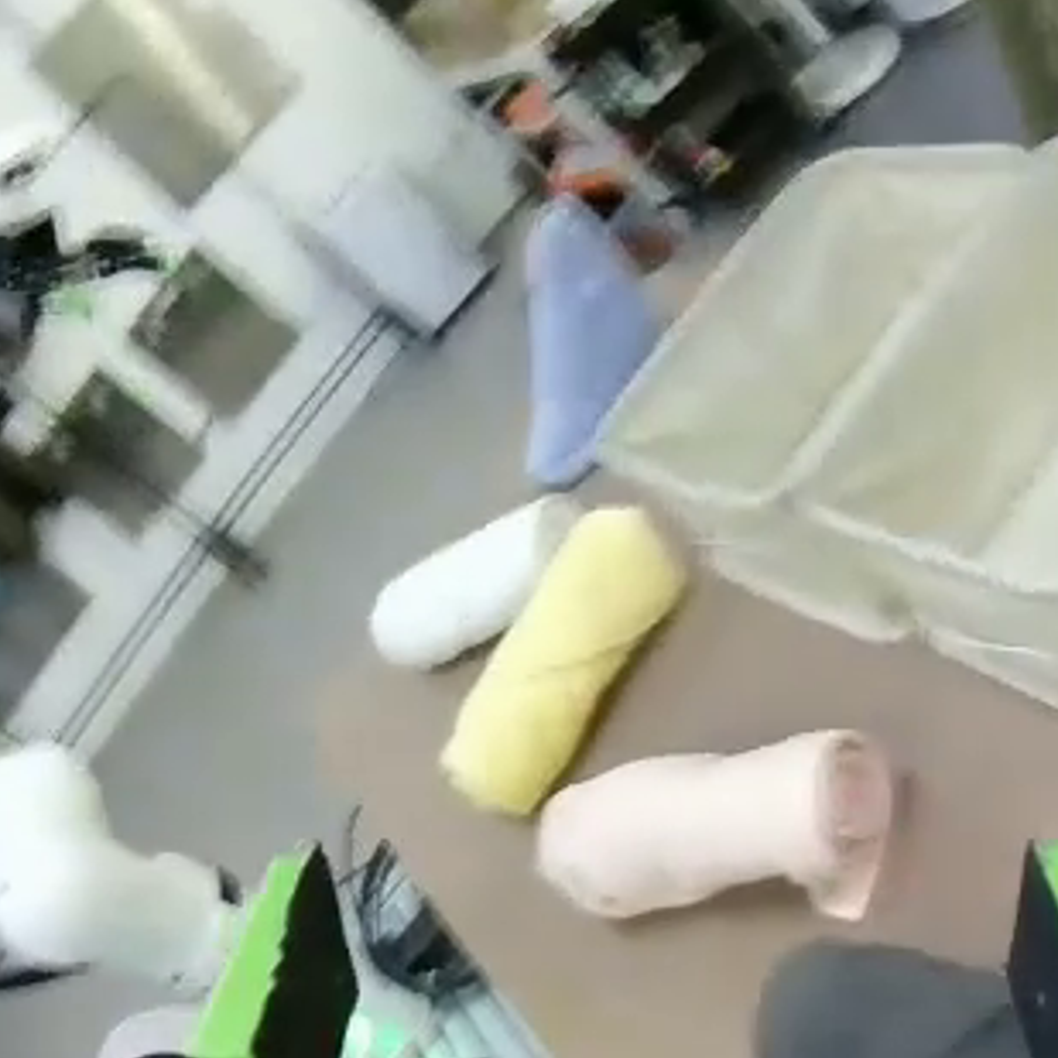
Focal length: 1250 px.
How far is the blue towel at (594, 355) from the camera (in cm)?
110.5
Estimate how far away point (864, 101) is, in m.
3.284
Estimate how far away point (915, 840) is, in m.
0.636
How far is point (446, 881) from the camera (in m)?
0.897
